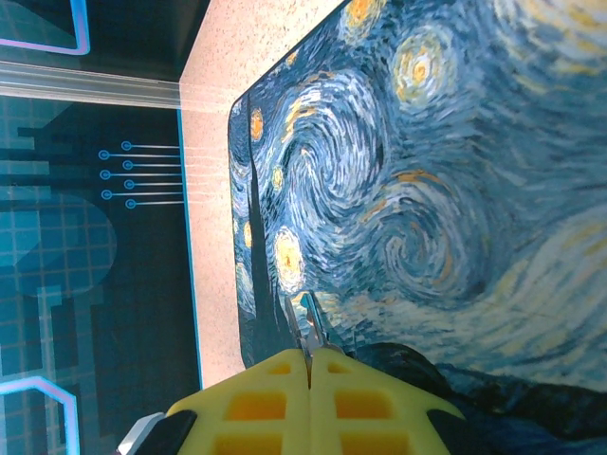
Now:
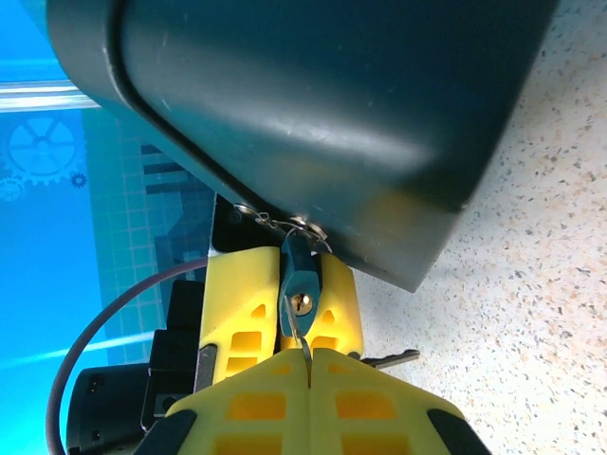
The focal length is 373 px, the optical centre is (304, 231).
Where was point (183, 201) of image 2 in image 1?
[42, 224]
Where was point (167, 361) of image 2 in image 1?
moved
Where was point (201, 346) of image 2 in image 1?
out of view
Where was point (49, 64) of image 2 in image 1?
out of view
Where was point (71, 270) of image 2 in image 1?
out of view
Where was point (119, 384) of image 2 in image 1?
moved
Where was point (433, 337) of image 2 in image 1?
out of view
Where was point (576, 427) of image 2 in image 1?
out of view
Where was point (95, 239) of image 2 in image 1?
out of view
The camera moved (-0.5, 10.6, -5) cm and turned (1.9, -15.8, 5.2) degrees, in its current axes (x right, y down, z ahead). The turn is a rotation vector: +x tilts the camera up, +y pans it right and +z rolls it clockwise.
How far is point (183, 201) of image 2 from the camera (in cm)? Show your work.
Match in image 1: (42, 224)
Lens distortion: small
Without the rotation = (42, 224) rotated by (-1.9, 15.8, -5.2) degrees = (174, 253)
Shift in y = 253 - 201 = 52 px
Pixels from centre = 253 - 231 = 22 px
Depth = (focal length * move down - pixels from centre * move ahead) / shift = (373 * 10.6 - 22 * (-5)) / 52 = (3953.8 - (-110)) / 52 = 4063.8 / 52 = 78.2 cm
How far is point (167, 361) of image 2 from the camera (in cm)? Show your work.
Match in image 1: it moved, so can't triangulate
Estimated depth: about 16.8 cm
